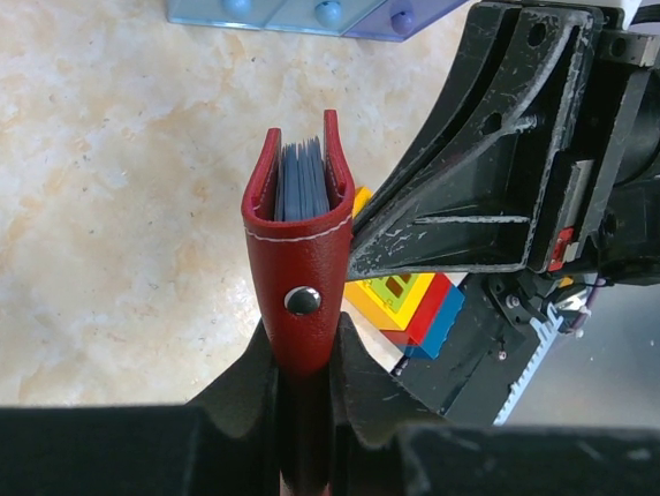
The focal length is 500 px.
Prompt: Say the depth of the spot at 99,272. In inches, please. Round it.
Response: approximately 12in

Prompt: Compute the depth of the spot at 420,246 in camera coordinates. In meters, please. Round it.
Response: approximately 0.21m

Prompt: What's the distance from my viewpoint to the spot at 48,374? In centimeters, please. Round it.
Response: approximately 27cm

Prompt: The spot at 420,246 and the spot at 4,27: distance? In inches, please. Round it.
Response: approximately 11in

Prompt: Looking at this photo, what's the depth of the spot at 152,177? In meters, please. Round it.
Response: approximately 0.32m

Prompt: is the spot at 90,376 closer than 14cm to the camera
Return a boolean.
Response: false

